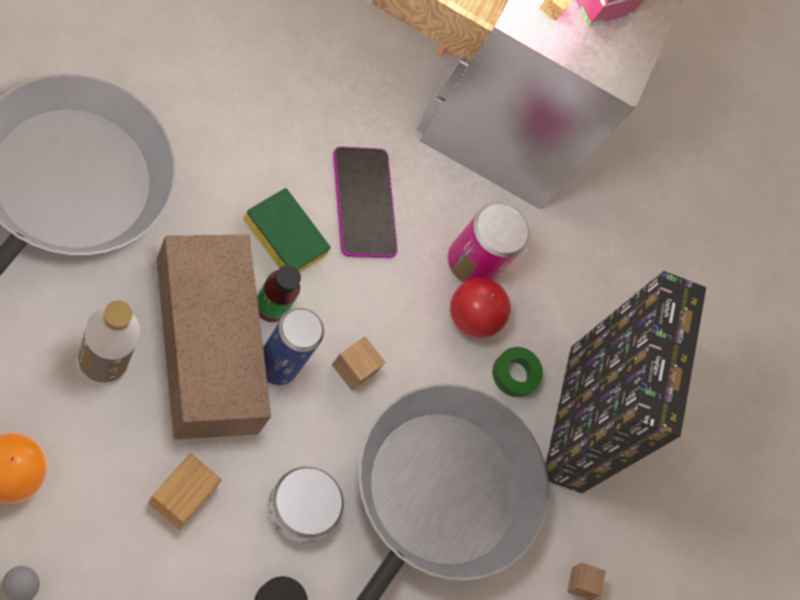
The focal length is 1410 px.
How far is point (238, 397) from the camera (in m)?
1.610
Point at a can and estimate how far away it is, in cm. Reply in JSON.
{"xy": [488, 243], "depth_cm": 173.9}
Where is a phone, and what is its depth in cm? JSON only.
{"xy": [364, 202], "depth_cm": 182.6}
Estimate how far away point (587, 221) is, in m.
1.926
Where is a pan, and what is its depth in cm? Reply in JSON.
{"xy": [79, 166], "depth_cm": 173.2}
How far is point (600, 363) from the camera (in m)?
1.708
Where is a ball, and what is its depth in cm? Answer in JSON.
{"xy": [20, 583], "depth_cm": 150.2}
